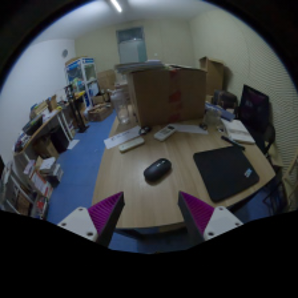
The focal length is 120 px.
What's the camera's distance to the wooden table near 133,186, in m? It's about 0.359 m away.
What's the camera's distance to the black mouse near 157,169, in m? It's about 0.366 m away.
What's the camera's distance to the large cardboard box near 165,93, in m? It's about 0.526 m away.
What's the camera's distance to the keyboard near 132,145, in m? It's about 0.508 m away.
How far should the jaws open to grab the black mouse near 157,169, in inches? 2.2 in or so.
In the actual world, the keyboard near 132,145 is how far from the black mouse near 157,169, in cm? Approximately 19.1 cm.
